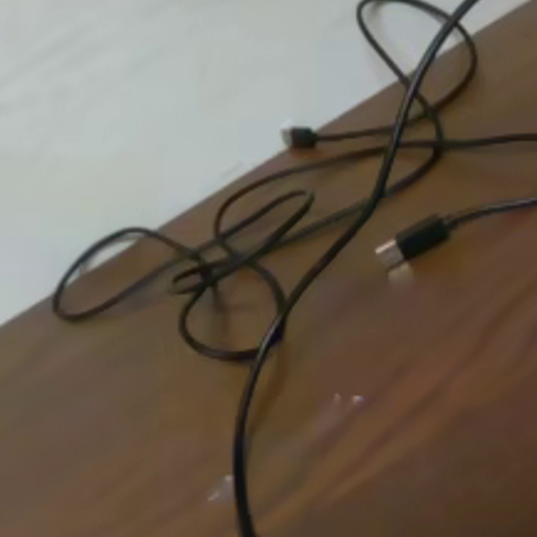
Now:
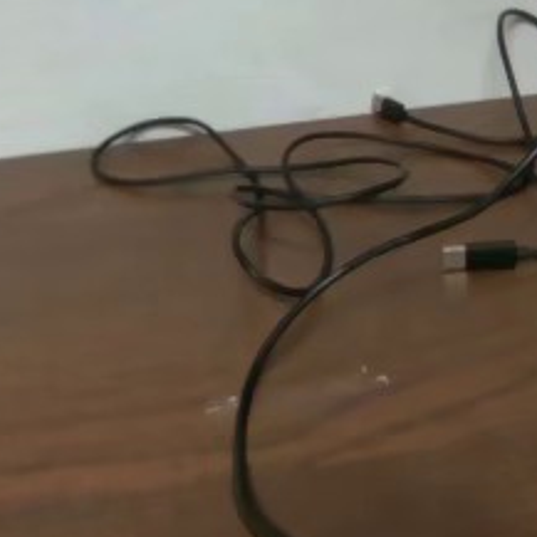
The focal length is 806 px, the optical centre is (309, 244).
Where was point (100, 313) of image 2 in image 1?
[94, 447]
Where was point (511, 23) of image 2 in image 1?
[371, 11]
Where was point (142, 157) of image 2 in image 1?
[96, 283]
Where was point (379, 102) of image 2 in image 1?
[289, 135]
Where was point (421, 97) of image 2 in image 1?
[323, 114]
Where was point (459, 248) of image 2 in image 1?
[390, 243]
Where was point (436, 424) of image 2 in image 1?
[415, 421]
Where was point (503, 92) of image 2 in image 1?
[391, 77]
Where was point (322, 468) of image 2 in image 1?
[323, 509]
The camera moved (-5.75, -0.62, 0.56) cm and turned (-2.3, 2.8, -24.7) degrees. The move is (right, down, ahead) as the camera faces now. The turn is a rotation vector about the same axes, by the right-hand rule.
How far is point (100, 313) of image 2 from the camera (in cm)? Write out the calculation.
Match in image 1: (94, 447)
Lens distortion: small
With the camera's turn undone = (94, 447) rotated by (2.3, -2.8, 24.7) degrees = (-5, 300)
Parallax in x = -5 − 100 = -105 px
Pixels from centre = -5 − 309 = -314 px
Depth = (focal length × move right − pixels from centre × move ahead) ÷ parallax = (806 × (-5.75) − (-314) × 0.56) ÷ (-105) = (-4634.5 − (-175.84)) ÷ (-105) = -4458.66 ÷ (-105) = 42.5 cm
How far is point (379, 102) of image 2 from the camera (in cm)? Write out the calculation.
Match in image 1: (289, 135)
Lens distortion: small
With the camera's turn undone = (289, 135) rotated by (2.3, -2.8, 24.7) degrees = (305, 96)
Parallax in x = 305 − 379 = -74 px
Pixels from centre = 305 − 309 = -4 px
Depth = (focal length × move right − pixels from centre × move ahead) ÷ parallax = (806 × (-5.75) − (-4) × 0.56) ÷ (-74) = (-4634.5 − (-2.24)) ÷ (-74) = -4632.26 ÷ (-74) = 62.6 cm
